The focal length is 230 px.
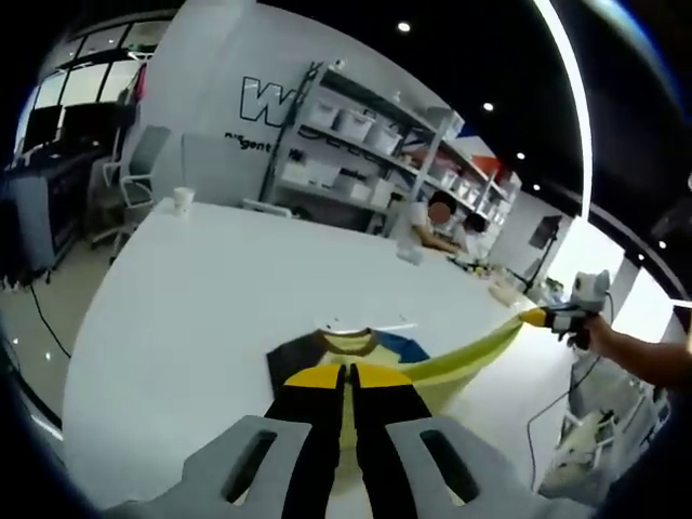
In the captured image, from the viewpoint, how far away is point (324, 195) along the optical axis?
2075 mm

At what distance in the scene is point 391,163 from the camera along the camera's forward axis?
8.926 ft

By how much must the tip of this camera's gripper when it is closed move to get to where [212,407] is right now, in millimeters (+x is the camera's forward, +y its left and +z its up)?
(82, 172, -137)

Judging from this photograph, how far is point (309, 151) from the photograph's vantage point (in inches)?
92.66

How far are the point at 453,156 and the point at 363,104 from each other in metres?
1.53

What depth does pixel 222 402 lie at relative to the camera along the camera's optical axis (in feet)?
0.72

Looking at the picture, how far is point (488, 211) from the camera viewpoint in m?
3.53

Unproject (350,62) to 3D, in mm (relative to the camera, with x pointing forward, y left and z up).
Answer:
(1921, -8, 2268)

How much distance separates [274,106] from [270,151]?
50.8 centimetres

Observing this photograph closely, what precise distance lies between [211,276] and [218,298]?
0.07 meters

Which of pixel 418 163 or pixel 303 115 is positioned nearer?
pixel 303 115

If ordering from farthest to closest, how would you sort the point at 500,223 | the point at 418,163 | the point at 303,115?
the point at 500,223 > the point at 418,163 > the point at 303,115

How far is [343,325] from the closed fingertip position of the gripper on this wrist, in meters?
0.35

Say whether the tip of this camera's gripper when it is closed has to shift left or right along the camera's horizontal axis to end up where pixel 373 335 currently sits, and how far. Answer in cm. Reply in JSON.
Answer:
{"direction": "right", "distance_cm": 5.2}

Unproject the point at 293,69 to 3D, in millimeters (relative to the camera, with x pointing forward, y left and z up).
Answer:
(1740, 592, 1981)

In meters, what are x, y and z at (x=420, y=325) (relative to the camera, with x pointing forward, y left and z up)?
(0.580, -0.188, -0.180)

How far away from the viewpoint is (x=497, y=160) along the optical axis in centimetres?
386.2

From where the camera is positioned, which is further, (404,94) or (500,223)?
(500,223)

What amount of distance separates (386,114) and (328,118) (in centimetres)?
107.9

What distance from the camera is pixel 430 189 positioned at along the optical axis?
3399 millimetres

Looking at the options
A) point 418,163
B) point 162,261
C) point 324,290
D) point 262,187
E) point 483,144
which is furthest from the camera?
point 483,144

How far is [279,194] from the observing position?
93.07 inches

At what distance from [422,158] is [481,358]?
319.5cm

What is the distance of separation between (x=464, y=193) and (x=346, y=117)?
2.17m

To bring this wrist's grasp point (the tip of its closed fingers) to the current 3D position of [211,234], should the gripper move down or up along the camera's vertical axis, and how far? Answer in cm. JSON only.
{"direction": "up", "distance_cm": 12.1}

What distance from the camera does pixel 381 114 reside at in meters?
2.46

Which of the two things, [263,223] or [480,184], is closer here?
[263,223]
